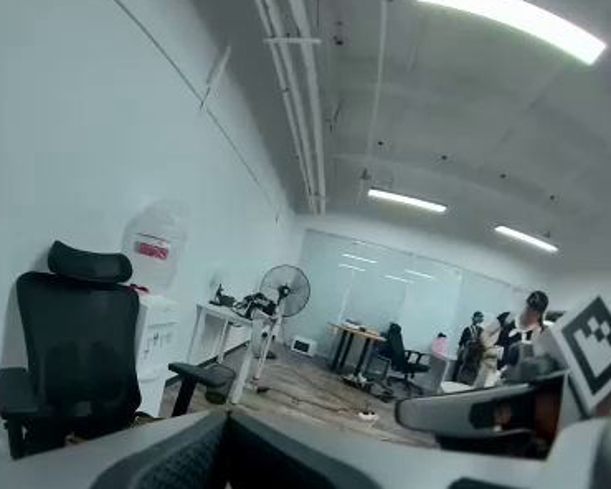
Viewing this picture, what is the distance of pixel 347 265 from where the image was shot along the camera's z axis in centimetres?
510.0

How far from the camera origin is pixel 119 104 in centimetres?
87.5

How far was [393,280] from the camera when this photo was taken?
497.4cm

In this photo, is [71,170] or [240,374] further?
[240,374]

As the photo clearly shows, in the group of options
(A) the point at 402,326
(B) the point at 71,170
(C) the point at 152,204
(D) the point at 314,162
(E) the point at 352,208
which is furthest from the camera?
(E) the point at 352,208

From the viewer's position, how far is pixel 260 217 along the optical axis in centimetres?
316.0

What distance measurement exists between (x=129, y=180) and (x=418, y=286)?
5070mm

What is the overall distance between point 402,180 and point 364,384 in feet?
11.58

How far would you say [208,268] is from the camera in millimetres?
2050

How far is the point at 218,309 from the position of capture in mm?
1994

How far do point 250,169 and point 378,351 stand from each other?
3711 millimetres

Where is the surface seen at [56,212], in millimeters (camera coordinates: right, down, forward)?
(-930, -172, 654)

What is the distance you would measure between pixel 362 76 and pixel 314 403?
3.84 meters

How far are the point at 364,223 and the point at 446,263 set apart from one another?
5.925 ft

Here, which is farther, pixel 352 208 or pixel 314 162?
pixel 352 208

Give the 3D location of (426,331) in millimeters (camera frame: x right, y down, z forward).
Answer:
(2410, 1565, 4699)

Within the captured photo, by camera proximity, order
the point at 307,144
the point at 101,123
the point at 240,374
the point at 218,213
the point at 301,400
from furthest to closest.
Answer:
the point at 307,144
the point at 301,400
the point at 218,213
the point at 240,374
the point at 101,123

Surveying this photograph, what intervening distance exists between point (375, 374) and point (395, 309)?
127.5 cm

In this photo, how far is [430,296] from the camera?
485.2 cm

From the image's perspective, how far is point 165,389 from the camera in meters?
1.57

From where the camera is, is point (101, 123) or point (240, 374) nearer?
point (101, 123)

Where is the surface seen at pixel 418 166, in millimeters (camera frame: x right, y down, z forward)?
(1945, -1333, 4331)

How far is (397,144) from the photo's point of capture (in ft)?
13.84
